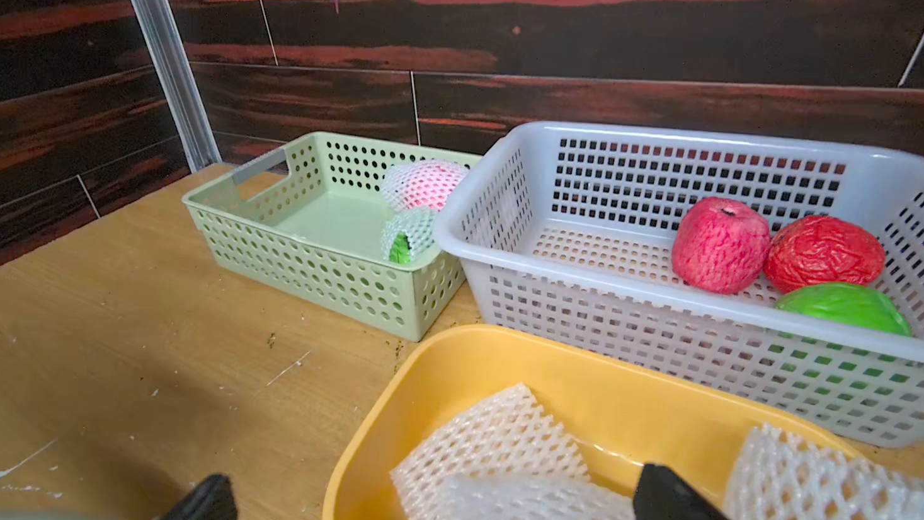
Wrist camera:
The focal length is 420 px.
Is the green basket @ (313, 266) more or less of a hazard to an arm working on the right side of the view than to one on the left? Less
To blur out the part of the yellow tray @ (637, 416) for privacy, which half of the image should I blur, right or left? Right
